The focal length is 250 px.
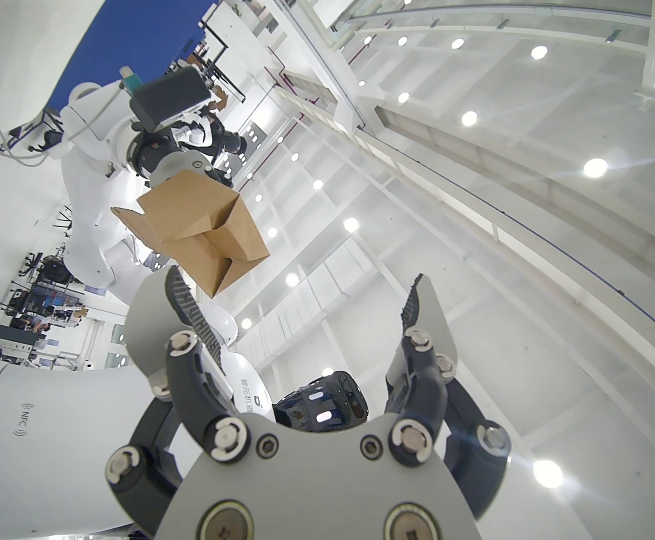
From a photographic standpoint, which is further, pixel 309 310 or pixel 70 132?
pixel 309 310

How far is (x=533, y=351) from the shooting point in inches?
105.46

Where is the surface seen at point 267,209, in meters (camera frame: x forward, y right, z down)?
(7.516, -1.585, -2.067)

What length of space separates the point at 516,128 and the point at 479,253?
193.7 cm

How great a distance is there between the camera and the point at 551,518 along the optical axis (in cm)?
190.7

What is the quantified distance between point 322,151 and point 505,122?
4.678m

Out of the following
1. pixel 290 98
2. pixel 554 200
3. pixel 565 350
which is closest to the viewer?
pixel 565 350

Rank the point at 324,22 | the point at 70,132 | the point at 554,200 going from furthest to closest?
the point at 324,22, the point at 554,200, the point at 70,132

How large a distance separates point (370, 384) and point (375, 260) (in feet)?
7.916

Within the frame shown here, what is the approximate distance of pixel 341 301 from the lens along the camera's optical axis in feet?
18.048

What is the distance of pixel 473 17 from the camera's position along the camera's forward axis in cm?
413.7

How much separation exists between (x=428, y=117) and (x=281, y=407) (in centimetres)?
565.4

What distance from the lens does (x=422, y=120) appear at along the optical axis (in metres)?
4.638

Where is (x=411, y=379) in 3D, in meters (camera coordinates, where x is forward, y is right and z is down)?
(0.080, 0.031, 0.034)

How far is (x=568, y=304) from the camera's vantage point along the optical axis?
266.2 cm

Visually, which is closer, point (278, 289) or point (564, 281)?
point (564, 281)

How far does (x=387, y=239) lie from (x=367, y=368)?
2.609 metres

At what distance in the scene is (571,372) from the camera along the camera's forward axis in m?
2.361

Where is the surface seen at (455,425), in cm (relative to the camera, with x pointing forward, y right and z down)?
(7.8, 4.5, 4.9)

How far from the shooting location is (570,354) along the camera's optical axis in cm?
241.9

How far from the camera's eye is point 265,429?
0.061 metres

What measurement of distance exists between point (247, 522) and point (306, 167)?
313.05 inches

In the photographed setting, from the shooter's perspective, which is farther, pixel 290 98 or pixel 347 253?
pixel 290 98
